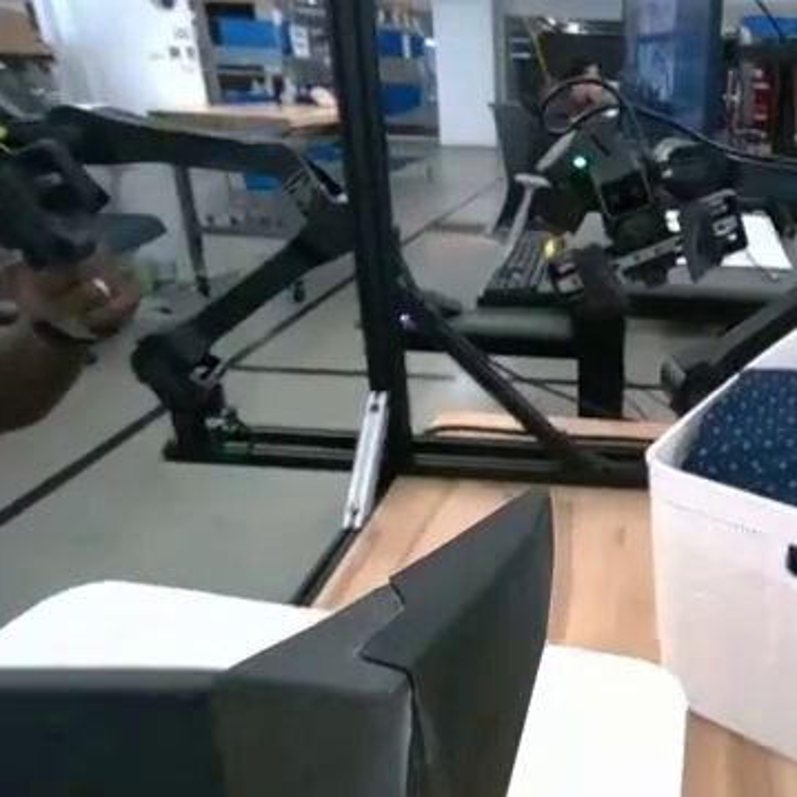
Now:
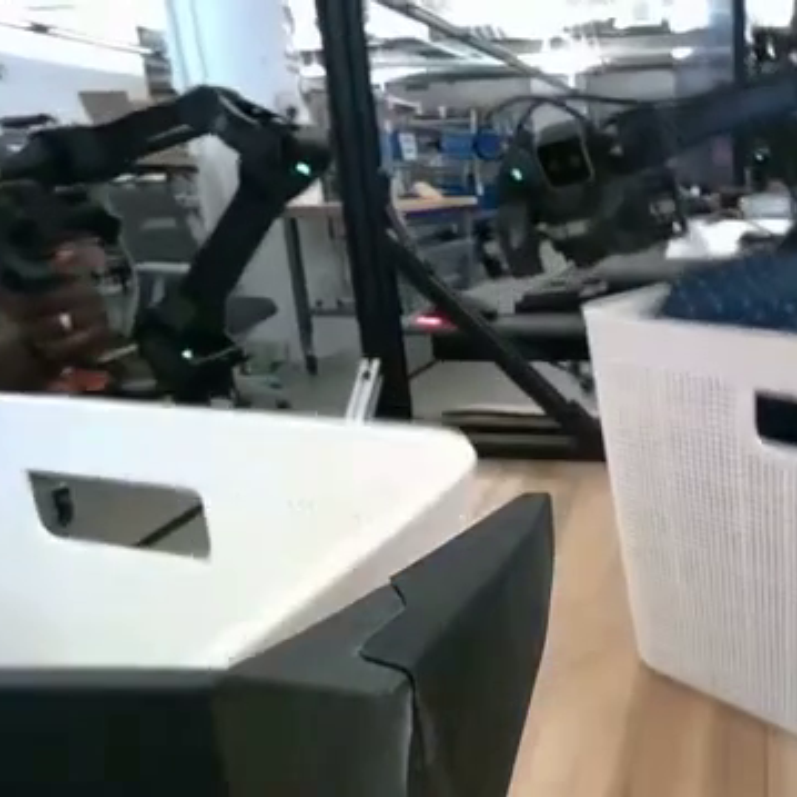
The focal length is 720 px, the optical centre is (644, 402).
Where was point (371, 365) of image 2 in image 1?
[379, 397]
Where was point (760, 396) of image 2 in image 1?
[791, 548]
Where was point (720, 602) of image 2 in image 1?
[741, 669]
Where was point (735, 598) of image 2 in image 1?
[754, 668]
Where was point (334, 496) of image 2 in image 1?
[559, 701]
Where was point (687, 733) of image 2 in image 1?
[713, 756]
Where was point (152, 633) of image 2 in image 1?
hidden
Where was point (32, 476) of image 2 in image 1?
hidden
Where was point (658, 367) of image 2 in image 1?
[712, 516]
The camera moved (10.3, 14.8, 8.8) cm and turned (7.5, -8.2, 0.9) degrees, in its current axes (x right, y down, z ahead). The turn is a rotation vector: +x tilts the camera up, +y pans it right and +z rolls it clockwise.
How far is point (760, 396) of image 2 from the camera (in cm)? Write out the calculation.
Match in image 1: (791, 548)
Lens distortion: small
Corrected for the turn = (791, 548) rotated by (-7.5, 8.2, -0.9) degrees = (914, 655)
Parallax in y = 655 - 396 = 259 px
Pixels from centre = 655 - 402 = 253 px
Depth = (focal length * move down - pixels from centre * move ahead) / parallax = (720 * 14.8 - 253 * 8.8) / 259 = (10656 - 2226.4) / 259 = 8429.6 / 259 = 32.5 cm
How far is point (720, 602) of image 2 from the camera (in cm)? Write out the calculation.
Match in image 1: (741, 669)
Lens distortion: small
Corrected for the turn = (741, 669) rotated by (-7.5, 8.2, -0.9) degrees = (864, 791)
Parallax in y = 791 - 602 = 189 px
Pixels from centre = 791 - 402 = 389 px
Depth = (focal length * move down - pixels from centre * move ahead) / parallax = (720 * 14.8 - 389 * 8.8) / 189 = (10656 - 3423.2) / 189 = 7232.8 / 189 = 38.3 cm
